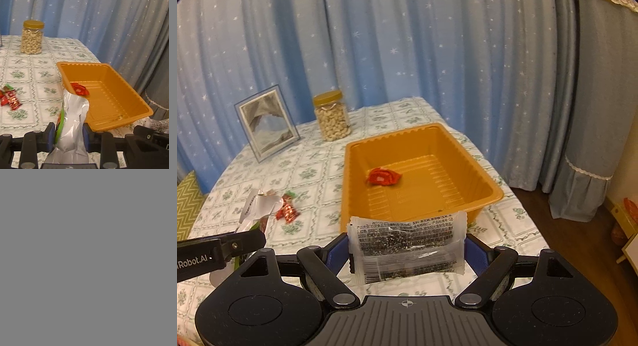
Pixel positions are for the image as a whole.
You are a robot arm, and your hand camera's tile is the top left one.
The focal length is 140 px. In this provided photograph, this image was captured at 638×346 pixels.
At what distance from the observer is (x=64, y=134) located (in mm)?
132

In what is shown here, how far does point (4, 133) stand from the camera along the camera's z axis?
0.840ft

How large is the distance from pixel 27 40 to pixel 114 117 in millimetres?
456

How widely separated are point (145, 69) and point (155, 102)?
14.06 inches

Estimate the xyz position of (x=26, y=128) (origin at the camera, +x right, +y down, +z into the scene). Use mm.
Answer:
(-129, 99, 287)

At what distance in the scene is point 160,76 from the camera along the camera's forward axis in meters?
1.217

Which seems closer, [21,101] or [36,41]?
[21,101]

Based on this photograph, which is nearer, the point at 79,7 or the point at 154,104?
the point at 79,7

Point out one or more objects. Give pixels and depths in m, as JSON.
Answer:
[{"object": "silver pouch", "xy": [72, 123], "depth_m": 0.145}]

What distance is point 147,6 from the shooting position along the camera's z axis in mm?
1048

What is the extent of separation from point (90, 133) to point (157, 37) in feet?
4.525

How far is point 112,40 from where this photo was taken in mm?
1037

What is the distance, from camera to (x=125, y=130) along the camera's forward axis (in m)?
0.365

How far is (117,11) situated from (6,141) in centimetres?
107.7

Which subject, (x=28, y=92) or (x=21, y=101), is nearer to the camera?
(x=21, y=101)

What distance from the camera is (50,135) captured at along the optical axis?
0.336 feet

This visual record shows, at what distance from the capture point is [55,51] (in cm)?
65.2

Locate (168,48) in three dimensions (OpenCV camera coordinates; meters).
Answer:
(0.803, -0.341, 1.127)
